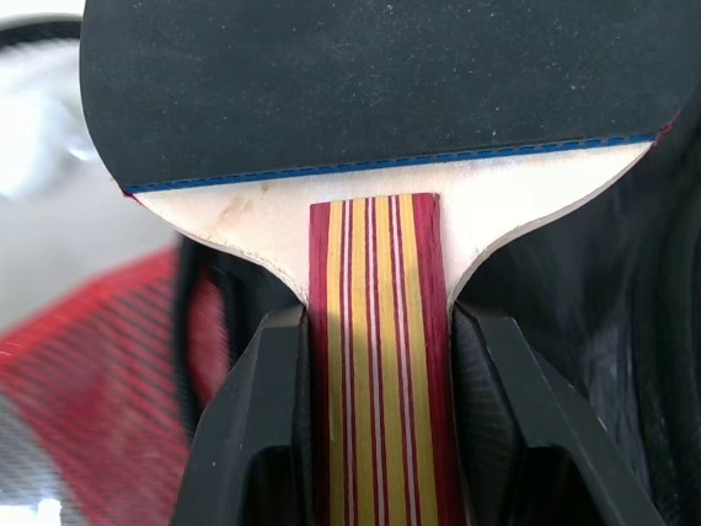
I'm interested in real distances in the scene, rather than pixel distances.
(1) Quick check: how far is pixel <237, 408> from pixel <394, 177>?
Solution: Around 5.8cm.
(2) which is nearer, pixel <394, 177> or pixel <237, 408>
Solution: Pretty sure it's pixel <237, 408>.
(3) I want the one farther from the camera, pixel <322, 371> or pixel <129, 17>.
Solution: Pixel <129, 17> sits farther back.
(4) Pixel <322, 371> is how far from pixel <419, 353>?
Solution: Approximately 1.6cm.
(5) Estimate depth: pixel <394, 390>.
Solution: Roughly 7.7cm.
